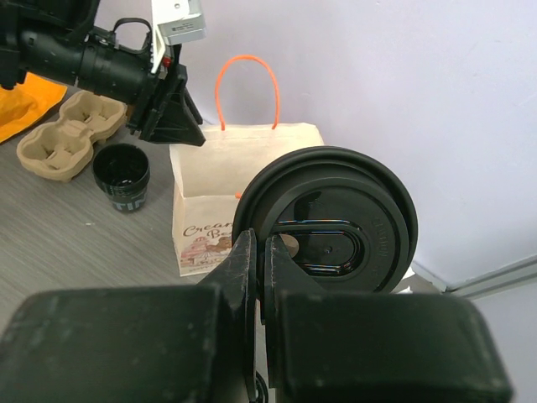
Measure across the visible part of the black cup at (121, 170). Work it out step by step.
Real span ≈ 12.3 cm
Endpoints: (121, 143), (121, 211)
Span in the image = 211 − 143 = 68 px
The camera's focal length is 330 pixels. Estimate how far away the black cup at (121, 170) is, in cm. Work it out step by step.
Depth = focal length × real span ÷ span in the image = 330 × 12.3 ÷ 68 = 59.7 cm
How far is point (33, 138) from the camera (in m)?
0.589
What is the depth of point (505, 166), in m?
0.508
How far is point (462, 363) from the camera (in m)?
0.030
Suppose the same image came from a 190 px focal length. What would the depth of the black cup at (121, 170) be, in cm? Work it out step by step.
Depth = focal length × real span ÷ span in the image = 190 × 12.3 ÷ 68 = 34.4 cm
